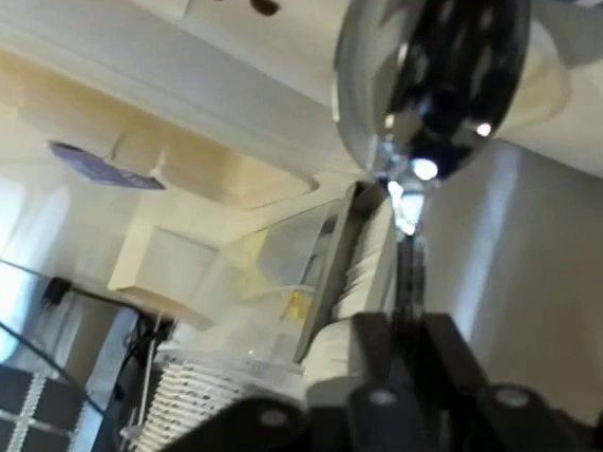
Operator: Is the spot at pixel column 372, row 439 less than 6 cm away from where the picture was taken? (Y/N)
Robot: N
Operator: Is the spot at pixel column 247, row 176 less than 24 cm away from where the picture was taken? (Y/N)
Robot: N
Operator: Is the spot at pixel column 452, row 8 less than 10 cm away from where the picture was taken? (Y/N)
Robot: N
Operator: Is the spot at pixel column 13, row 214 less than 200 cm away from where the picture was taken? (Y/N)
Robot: Y
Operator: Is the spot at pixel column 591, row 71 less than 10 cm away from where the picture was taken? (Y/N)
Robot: N
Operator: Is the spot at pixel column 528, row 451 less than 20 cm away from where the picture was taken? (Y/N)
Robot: Y
